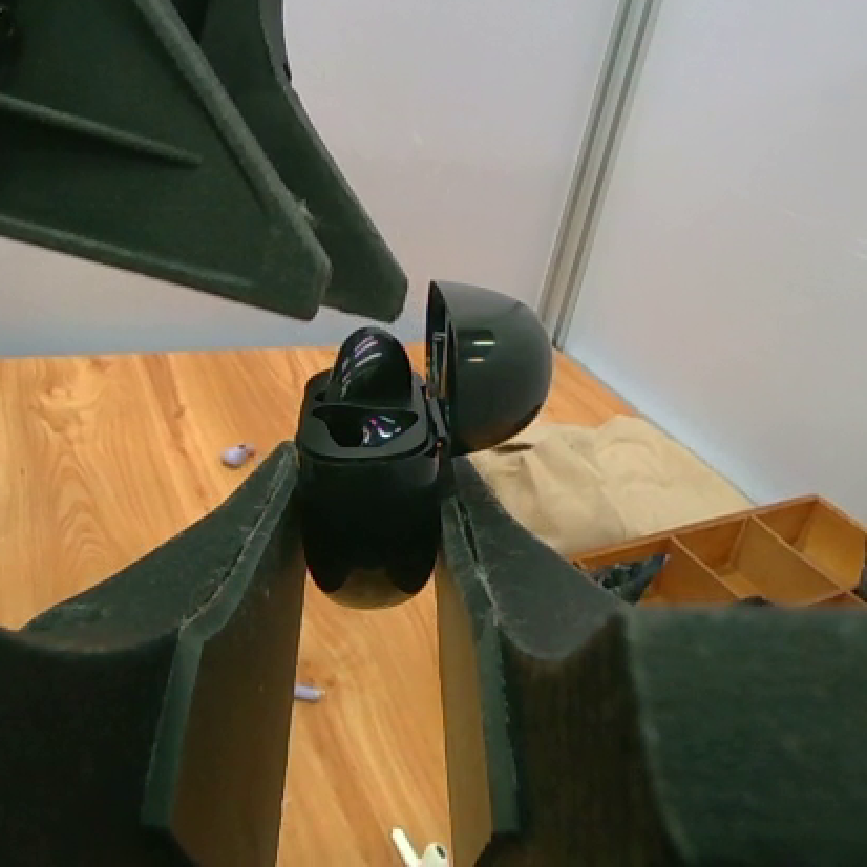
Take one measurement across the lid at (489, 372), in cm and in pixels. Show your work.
Physical size ≈ 2.4 cm
Edge pixels: (489, 290), (489, 446)
Apparent size = 446 - 290 = 156 px
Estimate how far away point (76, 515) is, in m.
0.542
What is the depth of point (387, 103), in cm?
78.9
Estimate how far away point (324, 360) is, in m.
0.821
